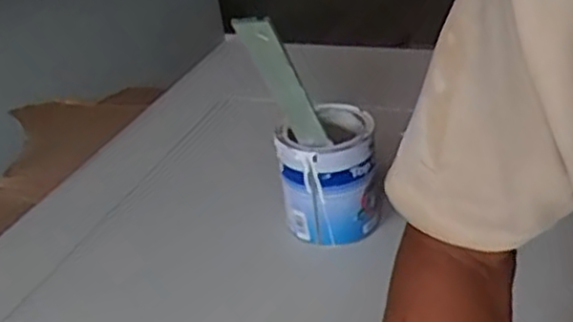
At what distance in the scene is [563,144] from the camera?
0.320m

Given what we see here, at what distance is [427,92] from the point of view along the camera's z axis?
395mm

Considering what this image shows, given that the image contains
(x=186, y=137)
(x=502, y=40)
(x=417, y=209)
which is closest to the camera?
(x=502, y=40)

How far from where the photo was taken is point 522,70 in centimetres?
32.4

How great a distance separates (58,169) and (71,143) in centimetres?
4.6

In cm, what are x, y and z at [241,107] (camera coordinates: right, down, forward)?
(-7.0, -8.3, 110.6)

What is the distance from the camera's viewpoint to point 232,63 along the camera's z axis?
1.183 metres

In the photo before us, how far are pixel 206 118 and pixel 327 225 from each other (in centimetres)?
36.9

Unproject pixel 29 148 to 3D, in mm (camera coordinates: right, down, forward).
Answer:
(-407, -20, 1138)

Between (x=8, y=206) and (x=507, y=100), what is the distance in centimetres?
88.4

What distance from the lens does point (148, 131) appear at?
1063 mm

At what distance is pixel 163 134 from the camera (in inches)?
41.30

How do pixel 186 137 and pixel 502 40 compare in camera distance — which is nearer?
pixel 502 40

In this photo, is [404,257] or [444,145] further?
[404,257]

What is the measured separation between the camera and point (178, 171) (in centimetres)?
101.4

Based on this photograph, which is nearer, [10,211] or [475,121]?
[475,121]

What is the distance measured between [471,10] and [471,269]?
0.183 metres

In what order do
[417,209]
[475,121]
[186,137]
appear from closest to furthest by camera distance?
[475,121] → [417,209] → [186,137]

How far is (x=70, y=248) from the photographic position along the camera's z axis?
2.822 feet

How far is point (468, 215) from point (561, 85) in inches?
5.14

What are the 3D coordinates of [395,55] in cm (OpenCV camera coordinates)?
(22.0, -21.2, 142.8)

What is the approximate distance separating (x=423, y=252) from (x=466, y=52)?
0.527 feet

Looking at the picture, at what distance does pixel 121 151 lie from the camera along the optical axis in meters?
1.020
